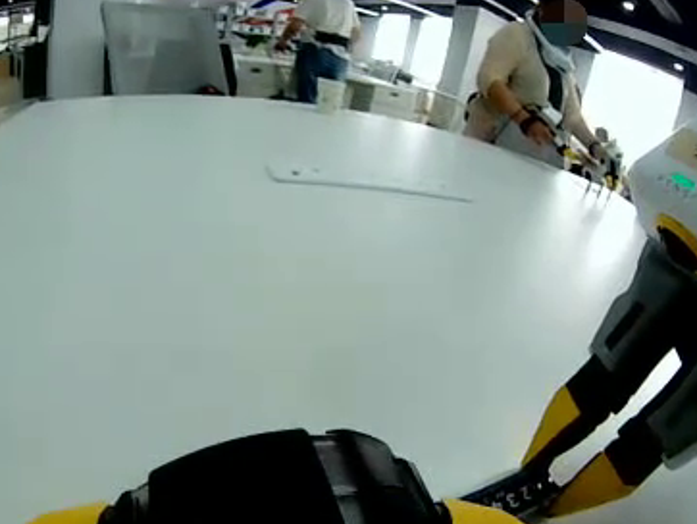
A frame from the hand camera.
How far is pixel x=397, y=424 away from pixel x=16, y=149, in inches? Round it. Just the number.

24

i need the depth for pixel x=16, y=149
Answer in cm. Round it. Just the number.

43

